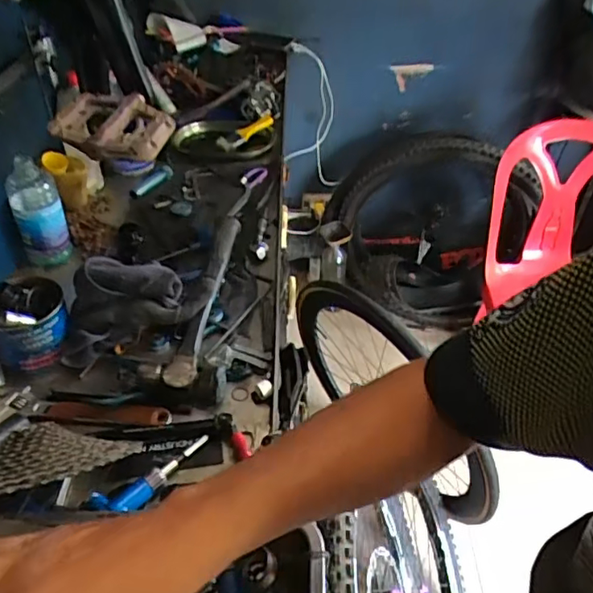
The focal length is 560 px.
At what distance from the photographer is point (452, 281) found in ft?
6.724

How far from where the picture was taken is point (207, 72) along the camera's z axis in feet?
5.380

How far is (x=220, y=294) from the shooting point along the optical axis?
855 mm

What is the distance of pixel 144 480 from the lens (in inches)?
23.63

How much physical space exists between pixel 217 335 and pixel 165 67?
2.652 feet

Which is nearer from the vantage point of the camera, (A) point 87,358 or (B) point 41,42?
(A) point 87,358

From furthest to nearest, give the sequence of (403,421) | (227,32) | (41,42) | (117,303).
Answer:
(227,32)
(41,42)
(117,303)
(403,421)

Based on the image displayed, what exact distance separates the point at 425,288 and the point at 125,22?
1614 mm

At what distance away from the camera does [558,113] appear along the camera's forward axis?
5.322ft

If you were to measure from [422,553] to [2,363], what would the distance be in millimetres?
973

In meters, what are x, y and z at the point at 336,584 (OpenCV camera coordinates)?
(0.055, 0.396, 0.767)

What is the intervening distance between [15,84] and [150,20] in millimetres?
795

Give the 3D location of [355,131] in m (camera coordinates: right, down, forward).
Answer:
(0.200, -0.561, 1.896)

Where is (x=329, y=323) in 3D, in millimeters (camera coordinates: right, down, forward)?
(85, 70, 1435)

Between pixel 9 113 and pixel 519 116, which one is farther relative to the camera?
pixel 519 116

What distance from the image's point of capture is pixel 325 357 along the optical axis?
1529 millimetres

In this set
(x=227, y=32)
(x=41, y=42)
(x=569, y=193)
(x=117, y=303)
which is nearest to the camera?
(x=117, y=303)

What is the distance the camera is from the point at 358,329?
58.06 inches

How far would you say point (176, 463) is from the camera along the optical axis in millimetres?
641

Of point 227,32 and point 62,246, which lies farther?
point 227,32

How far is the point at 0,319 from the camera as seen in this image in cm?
68.7

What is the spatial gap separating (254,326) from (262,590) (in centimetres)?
39.8

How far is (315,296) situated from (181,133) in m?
0.486
